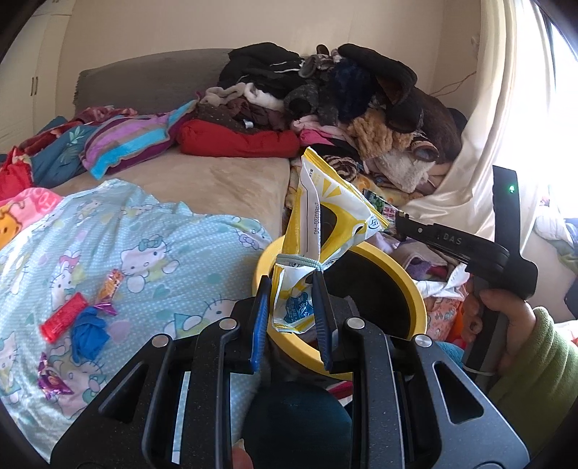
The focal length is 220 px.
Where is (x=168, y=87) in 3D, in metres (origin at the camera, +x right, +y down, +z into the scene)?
(-0.846, -1.010, 1.161)

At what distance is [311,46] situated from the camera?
4.004 feet

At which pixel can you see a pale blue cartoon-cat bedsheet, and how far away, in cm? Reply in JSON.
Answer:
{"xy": [162, 245], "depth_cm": 33.6}

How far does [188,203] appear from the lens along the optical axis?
482 mm

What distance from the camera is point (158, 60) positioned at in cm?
107.7

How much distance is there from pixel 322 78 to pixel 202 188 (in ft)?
2.570

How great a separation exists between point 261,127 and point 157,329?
945mm

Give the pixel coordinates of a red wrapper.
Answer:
(63,318)

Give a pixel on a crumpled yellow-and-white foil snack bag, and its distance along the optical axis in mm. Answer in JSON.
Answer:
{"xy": [327, 224], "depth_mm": 134}

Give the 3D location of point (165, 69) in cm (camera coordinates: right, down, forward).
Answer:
(-89.3, -116.6, 111.0)

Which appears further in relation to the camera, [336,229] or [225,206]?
[225,206]

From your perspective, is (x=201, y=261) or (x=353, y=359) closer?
(x=353, y=359)

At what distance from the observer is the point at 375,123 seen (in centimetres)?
78.0

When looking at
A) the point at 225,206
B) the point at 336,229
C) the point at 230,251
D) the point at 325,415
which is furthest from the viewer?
the point at 225,206

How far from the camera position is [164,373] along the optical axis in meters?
0.052

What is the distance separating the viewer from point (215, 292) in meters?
0.291

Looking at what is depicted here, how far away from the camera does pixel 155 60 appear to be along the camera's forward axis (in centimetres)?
107.3

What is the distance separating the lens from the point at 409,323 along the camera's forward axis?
0.946 feet

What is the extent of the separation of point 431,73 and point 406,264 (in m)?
1.812

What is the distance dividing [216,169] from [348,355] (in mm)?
733
